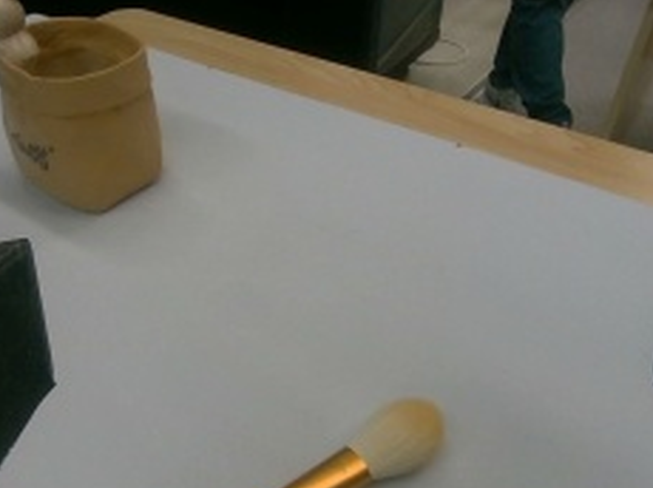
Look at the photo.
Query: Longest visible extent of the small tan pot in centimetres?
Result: around 10.5 centimeters
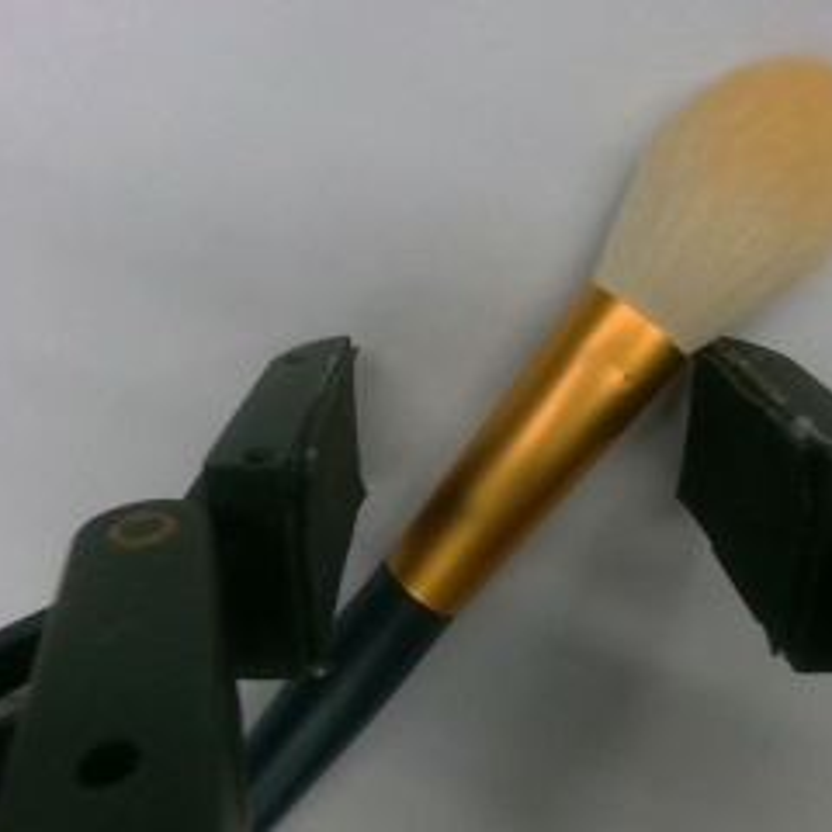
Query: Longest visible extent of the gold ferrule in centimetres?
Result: around 4.4 centimeters
